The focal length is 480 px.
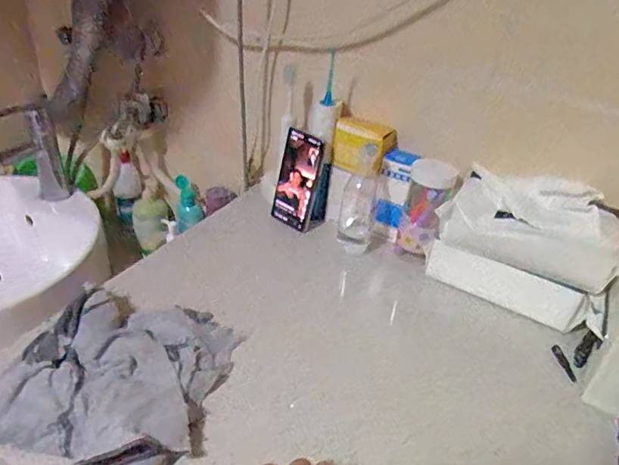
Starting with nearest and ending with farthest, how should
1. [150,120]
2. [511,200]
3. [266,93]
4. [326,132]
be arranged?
[511,200], [326,132], [266,93], [150,120]

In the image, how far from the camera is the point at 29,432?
448 millimetres

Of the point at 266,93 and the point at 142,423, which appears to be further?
the point at 266,93

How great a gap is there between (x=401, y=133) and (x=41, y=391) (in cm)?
63.6

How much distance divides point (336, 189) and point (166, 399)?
0.410 meters

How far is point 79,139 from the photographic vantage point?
3.435 feet

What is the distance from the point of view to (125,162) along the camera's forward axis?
1.039m

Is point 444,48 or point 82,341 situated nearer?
point 82,341

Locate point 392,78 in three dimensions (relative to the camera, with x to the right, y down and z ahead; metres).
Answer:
(0.129, -0.240, 0.750)

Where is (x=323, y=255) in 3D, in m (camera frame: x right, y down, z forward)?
(0.023, 0.038, 0.790)

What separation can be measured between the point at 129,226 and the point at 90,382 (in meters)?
0.684

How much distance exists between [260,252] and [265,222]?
54mm

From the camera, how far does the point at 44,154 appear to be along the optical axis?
41.65 inches

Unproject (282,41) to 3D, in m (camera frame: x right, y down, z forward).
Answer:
(-0.044, -0.312, 0.787)

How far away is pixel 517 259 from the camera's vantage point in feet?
2.117

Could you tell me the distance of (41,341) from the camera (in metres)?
0.534

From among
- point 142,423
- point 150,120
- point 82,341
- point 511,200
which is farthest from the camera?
point 150,120

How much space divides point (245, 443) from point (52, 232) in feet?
2.386

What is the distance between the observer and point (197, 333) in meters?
0.580

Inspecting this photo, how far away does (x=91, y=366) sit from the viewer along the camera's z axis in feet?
1.669

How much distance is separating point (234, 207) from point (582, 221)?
1.713 ft

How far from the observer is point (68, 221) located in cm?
100.6

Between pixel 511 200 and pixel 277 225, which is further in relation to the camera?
pixel 277 225
